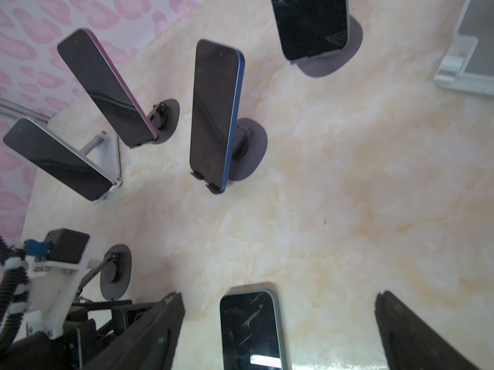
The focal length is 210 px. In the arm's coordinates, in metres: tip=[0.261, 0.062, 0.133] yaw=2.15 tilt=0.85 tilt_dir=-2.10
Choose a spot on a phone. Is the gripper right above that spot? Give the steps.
Phone: pixel (82, 53)
Going straight down, the gripper lands at: (332, 273)
Error right in the picture ≈ -0.280 m
Error up in the picture ≈ 0.256 m
Picture right, in the arm's axes = (cos(yaw), sin(yaw)) = (cos(2.15), sin(2.15)) = (-0.547, 0.837)
Picture up, in the arm's axes = (-sin(yaw), cos(yaw)) = (-0.837, -0.547)
Move = error right * picture right + error up * picture up = -0.280 * (-0.547, 0.837) + 0.256 * (-0.837, -0.547) = (-0.061, -0.374) m
New position = tip + move = (0.261, 0.062) + (-0.061, -0.374) = (0.200, -0.312) m
Distance to move = sqrt((-0.061)^2 + (-0.374)^2) = 0.379 m
Lined up (within 0.02 m)? 0.379 >= 0.02, so no
